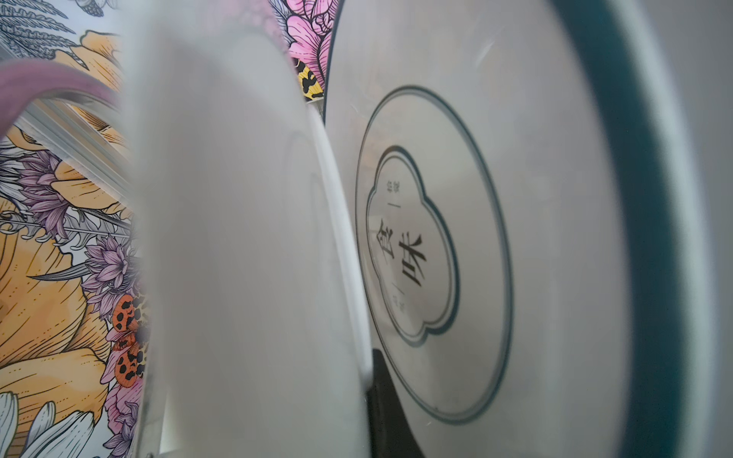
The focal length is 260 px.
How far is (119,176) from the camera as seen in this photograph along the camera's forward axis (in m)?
0.418

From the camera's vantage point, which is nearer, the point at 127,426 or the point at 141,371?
the point at 127,426

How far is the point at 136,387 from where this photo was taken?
431 millimetres

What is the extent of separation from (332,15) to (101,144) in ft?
1.259

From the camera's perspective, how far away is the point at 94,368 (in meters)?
0.373

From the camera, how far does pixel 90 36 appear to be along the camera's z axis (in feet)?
0.952

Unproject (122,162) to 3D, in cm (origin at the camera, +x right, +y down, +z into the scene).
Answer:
(-37.9, -8.8, 41.6)

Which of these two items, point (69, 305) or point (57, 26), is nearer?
point (57, 26)

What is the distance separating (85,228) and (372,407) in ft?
1.683

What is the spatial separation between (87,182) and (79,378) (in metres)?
0.261

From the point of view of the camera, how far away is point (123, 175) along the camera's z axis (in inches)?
16.63

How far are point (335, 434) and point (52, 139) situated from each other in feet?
1.685

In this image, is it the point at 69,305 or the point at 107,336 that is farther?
the point at 107,336

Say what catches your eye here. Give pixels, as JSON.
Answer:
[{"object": "character plate", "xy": [476, 237]}]

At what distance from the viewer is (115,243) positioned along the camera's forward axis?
1.390 feet

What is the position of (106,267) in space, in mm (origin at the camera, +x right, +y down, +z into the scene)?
(-395, 69, 406)

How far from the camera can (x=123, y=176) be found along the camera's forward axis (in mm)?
422

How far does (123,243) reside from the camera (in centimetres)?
43.7
